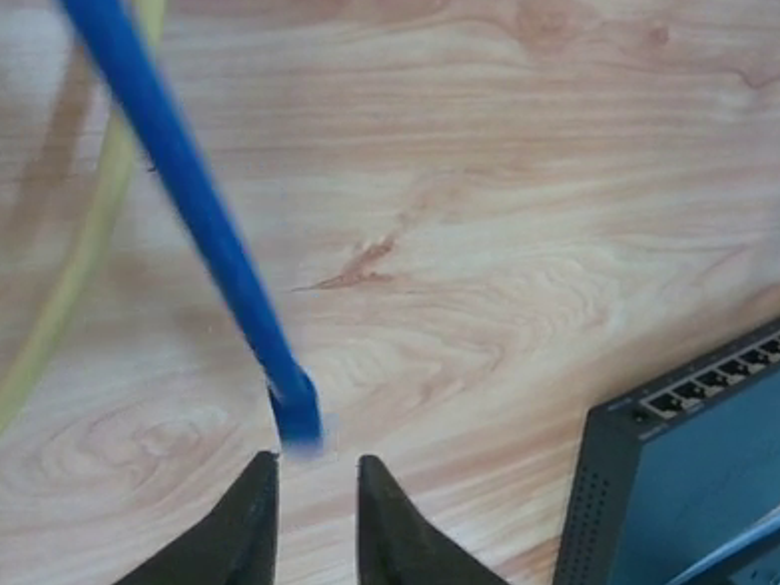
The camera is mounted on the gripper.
The black box seen at [691, 456] left of the gripper? (Y/N)
Answer: N.
Give the along-axis distance from the fingertip plane to the port seen at [663, 404].
Answer: 10.4 centimetres.
Depth estimate for the black box seen at [691, 456], please.
Answer: 30.0 centimetres.
